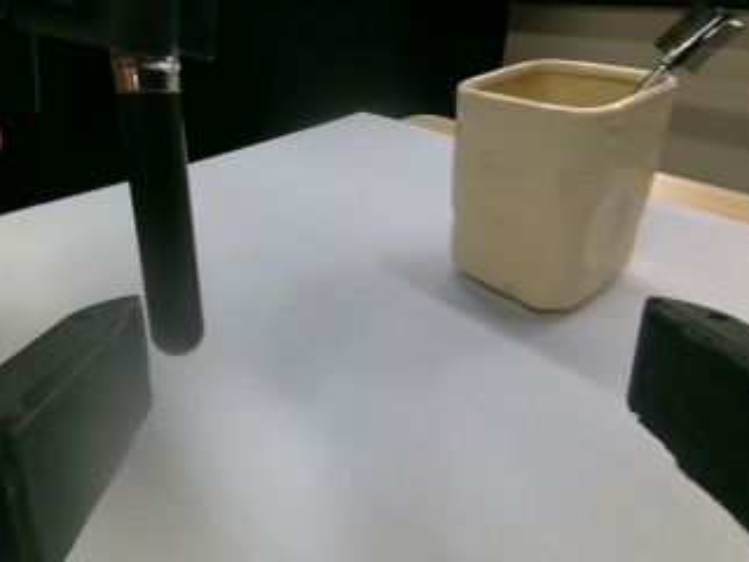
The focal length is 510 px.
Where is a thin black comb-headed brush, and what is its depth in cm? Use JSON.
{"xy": [708, 26], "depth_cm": 21.9}
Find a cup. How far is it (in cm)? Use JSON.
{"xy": [560, 134], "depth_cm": 21.1}
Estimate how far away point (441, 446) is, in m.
0.203
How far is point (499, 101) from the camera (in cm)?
22.8
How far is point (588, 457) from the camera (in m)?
0.194
